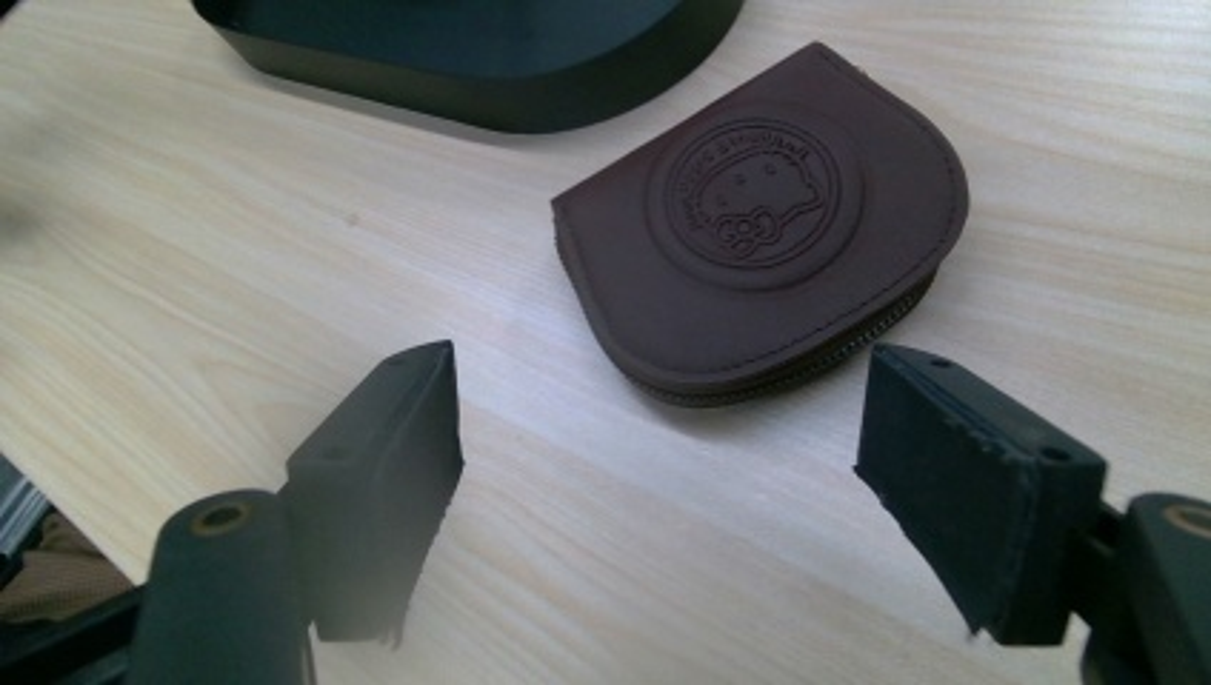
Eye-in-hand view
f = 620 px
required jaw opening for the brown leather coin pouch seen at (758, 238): 0.107 m
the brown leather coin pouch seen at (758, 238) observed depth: 0.169 m
